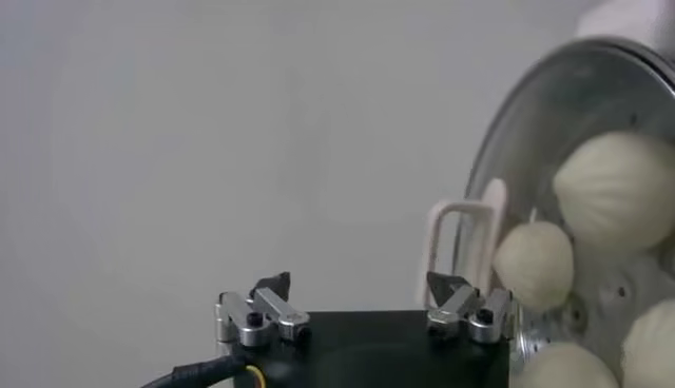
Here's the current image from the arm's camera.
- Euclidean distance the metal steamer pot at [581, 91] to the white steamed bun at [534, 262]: 13.6 centimeters
